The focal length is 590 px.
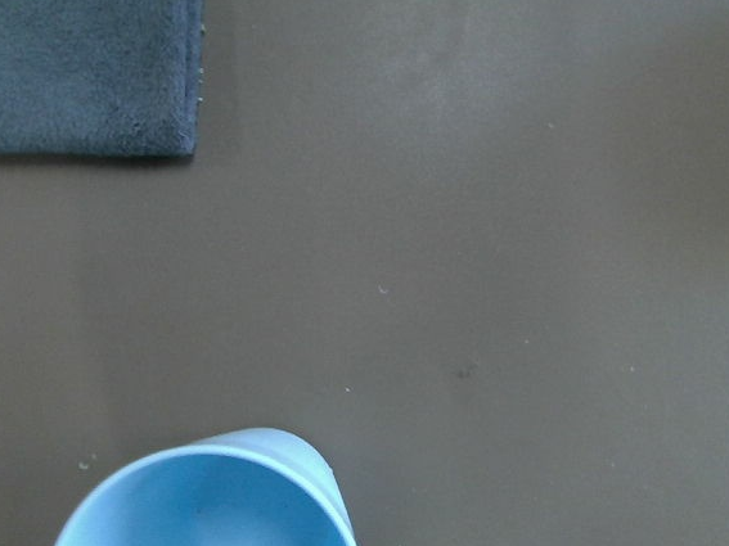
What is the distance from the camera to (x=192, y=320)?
8.93 inches

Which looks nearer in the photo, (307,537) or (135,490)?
(135,490)

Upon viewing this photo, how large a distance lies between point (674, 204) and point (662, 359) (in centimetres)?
6.0

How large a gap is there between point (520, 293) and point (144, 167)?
0.154 m

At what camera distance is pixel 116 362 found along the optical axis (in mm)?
225

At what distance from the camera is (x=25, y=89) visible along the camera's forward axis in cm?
22.4

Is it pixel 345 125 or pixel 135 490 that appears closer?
pixel 135 490

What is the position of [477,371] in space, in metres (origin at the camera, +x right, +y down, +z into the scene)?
(0.043, 0.038, 0.226)

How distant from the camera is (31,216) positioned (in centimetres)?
23.0

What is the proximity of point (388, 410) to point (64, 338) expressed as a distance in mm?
127

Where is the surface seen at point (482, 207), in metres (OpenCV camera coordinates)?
(0.046, -0.025, 0.231)

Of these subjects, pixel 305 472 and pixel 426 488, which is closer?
pixel 305 472

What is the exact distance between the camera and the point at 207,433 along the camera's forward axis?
22.4 centimetres

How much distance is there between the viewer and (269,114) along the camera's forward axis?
0.767 ft

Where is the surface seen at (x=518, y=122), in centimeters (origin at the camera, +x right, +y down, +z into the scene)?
(6.0, -5.9, 23.4)

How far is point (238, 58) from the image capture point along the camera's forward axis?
0.236 m

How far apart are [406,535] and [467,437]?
0.043 m

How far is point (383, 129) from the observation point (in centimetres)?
23.4

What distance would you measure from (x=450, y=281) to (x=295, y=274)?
60 millimetres

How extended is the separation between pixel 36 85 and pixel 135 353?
0.109 meters

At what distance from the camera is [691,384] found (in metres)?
0.226
